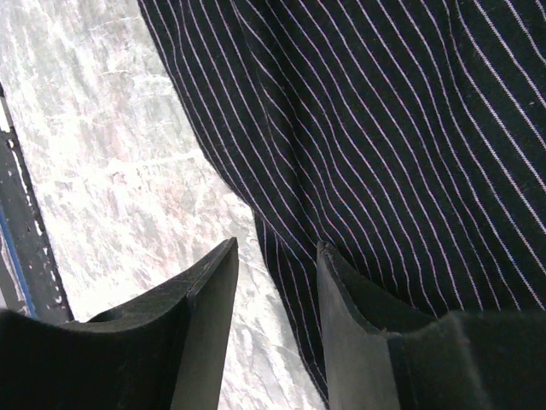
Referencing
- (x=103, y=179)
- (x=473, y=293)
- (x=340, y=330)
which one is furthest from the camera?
(x=103, y=179)

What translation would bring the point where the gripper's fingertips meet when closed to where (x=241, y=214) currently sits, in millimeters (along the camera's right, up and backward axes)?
(-16, 13, -25)

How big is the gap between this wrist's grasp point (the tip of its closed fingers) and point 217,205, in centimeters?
4.7

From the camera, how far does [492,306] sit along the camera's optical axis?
113 millimetres

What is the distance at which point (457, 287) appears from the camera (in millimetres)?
118

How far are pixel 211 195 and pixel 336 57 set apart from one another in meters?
0.091

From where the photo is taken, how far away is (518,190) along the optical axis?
3.93 inches

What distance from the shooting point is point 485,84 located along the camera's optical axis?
0.318ft

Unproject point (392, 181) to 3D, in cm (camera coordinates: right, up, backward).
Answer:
(4.0, 0.8, -12.2)

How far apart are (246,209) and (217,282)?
2.62 inches

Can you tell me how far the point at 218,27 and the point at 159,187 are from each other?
0.328ft

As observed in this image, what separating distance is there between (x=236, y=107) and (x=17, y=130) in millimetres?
229

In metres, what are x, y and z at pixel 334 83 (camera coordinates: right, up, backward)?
(0.021, 0.041, -0.124)

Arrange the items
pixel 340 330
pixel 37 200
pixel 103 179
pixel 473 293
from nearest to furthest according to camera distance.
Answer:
1. pixel 340 330
2. pixel 473 293
3. pixel 103 179
4. pixel 37 200

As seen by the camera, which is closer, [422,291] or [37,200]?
[422,291]

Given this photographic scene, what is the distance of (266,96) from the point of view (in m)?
0.130

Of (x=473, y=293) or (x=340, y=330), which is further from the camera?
(x=473, y=293)

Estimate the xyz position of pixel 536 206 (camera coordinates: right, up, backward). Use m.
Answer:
(0.073, 0.000, -0.098)

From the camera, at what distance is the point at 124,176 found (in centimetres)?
22.0

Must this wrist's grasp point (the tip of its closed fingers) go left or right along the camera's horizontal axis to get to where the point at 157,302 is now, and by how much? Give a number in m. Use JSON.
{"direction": "left", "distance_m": 0.027}

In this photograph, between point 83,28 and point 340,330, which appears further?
point 83,28

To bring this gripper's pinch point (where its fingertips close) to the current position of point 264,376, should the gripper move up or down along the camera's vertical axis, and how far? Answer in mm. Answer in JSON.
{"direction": "down", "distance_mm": 72}

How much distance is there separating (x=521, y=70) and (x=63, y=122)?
24.9cm

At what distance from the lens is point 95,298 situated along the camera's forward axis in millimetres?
280

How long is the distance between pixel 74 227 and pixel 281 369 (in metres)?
0.181

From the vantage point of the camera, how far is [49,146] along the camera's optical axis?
0.856 ft

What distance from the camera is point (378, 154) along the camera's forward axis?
0.402 ft
